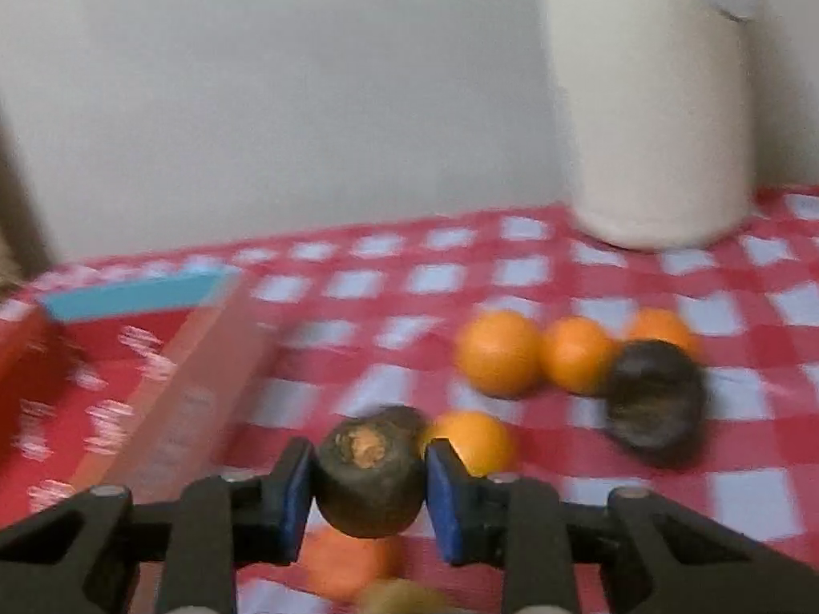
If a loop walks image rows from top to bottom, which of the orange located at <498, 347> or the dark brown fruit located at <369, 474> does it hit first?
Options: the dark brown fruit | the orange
the orange

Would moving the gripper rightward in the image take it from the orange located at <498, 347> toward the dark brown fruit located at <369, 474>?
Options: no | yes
no

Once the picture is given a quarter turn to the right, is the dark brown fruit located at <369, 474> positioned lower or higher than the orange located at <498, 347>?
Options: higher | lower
higher

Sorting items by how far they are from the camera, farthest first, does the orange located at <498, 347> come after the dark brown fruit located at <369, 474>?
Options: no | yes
no

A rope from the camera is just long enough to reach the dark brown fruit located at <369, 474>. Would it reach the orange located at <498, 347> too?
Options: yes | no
no

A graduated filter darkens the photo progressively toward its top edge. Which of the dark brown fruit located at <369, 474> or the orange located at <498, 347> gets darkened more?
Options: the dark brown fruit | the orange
the orange

